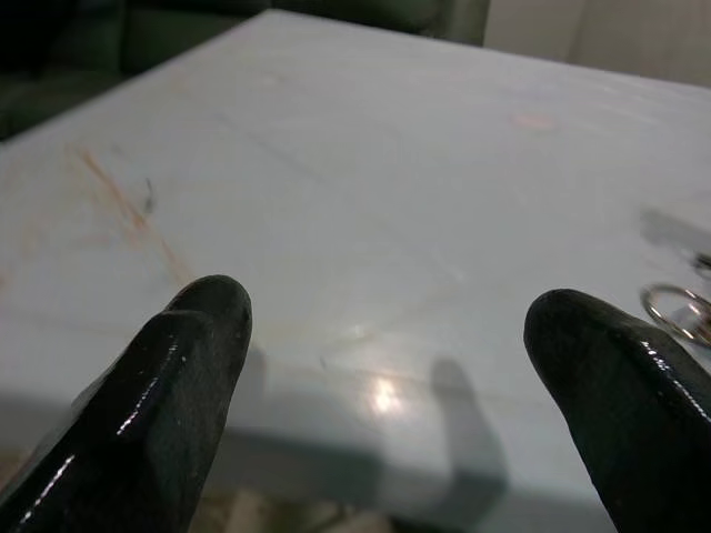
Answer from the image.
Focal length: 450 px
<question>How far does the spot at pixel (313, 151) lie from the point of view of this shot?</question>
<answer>34.0 cm</answer>
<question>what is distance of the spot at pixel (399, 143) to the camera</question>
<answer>37.4 cm</answer>
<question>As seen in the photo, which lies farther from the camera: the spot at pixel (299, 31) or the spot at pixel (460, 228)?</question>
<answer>The spot at pixel (299, 31)</answer>
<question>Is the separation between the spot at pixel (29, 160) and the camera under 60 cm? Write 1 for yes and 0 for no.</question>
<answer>1</answer>
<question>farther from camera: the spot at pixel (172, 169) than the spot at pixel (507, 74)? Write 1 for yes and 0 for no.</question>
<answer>0</answer>
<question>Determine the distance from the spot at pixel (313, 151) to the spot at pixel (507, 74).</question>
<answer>53.8 cm</answer>
